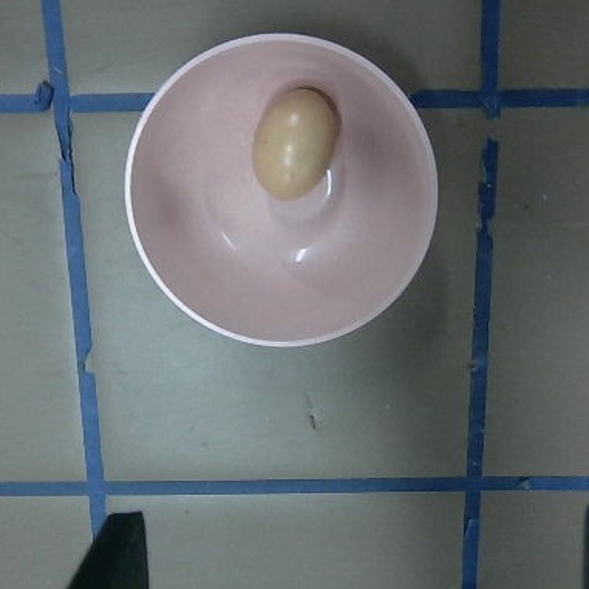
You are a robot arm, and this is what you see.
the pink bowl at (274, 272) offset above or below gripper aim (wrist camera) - Up 3.1 cm
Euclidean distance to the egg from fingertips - 23.1 cm
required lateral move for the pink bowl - Left
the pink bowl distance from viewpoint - 39.8 cm
